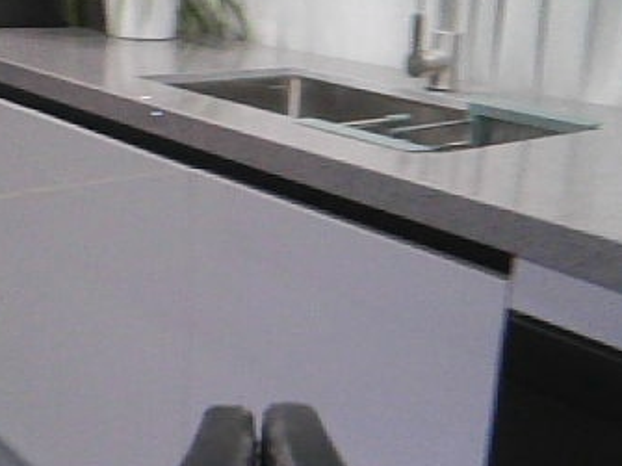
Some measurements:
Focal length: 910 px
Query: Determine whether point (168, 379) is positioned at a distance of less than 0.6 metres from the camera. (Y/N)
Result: N
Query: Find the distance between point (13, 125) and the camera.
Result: I'd estimate 149.3 centimetres.
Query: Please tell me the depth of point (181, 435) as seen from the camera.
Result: Maybe 128.8 centimetres.
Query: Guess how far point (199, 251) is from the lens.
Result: Point (199, 251) sits about 117.7 centimetres away.
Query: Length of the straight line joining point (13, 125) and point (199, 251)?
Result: The distance is about 51.6 centimetres.
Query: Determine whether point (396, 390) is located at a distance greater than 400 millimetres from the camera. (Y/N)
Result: Y
